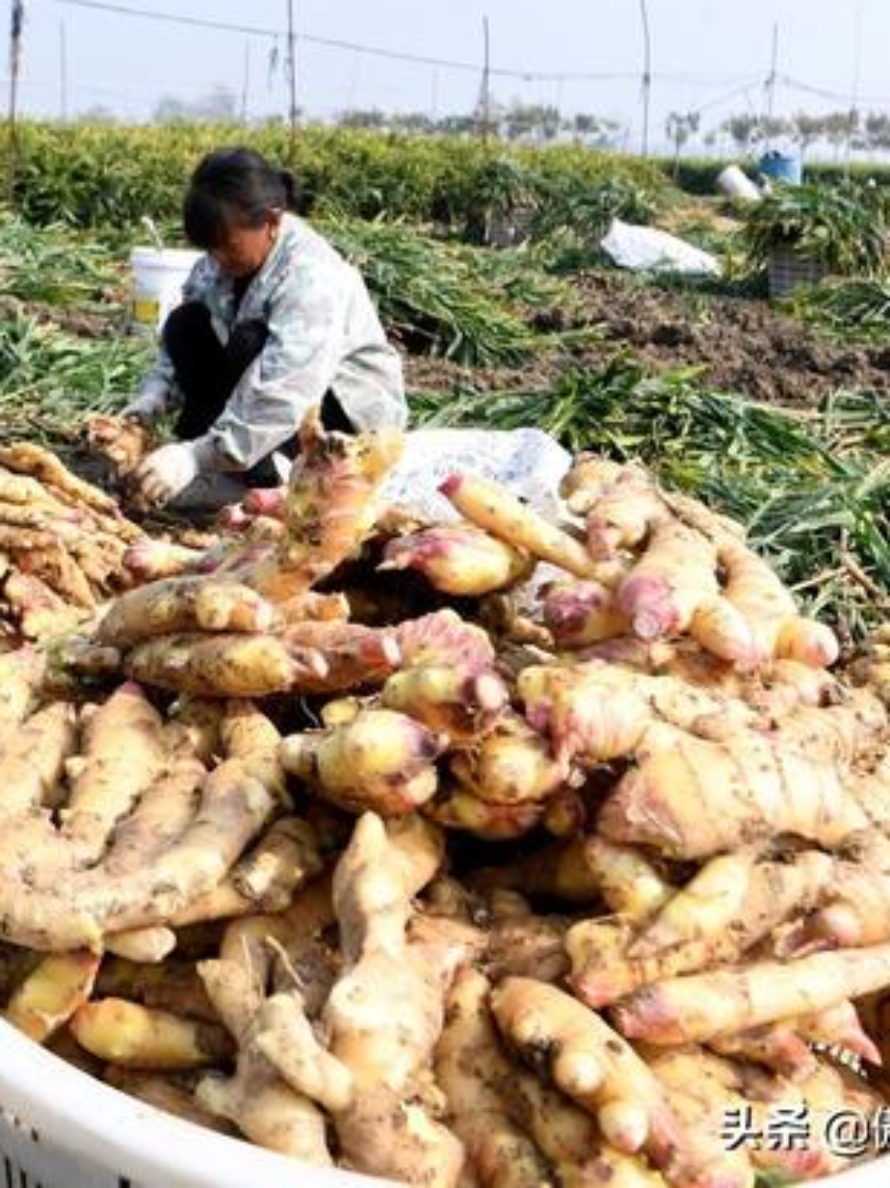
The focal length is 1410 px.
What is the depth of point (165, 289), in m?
6.039
